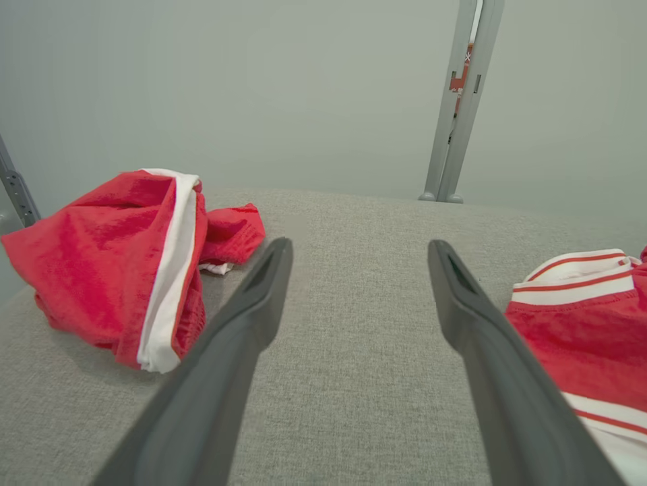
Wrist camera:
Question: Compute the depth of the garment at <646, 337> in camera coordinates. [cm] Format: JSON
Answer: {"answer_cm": 18.0}

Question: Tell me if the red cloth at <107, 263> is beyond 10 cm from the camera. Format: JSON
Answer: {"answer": true}

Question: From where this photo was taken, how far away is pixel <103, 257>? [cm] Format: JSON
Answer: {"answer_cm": 22.9}

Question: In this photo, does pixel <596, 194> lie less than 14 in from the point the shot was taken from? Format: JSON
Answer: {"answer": false}

